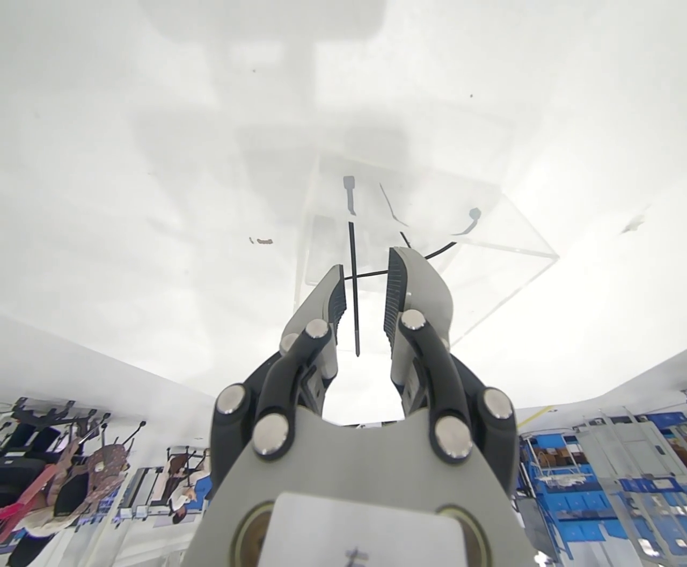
What's the depth to the surface at (x=545, y=223)? -> 13.0 centimetres
how far away is the surface at (x=166, y=370) from the camera in this shot -> 25.4 centimetres
Compared with the surface at (x=84, y=162), is the surface at (x=202, y=433) closer to the camera? True or false? -> false
Determine whether the surface at (x=446, y=230) is located at a distance greater than 6 centimetres from the camera. True or false? -> true
Estimate the true distance between the surface at (x=399, y=114) and the surface at (x=551, y=160). -> 7.2 centimetres
Could you tell me how far apart the surface at (x=202, y=433) and the surface at (x=545, y=223) really are? -> 462.6 centimetres
Guess how far the surface at (x=399, y=114) is from the lens. -> 8.9 centimetres
What's the depth to the surface at (x=551, y=160)? -> 10.5 centimetres
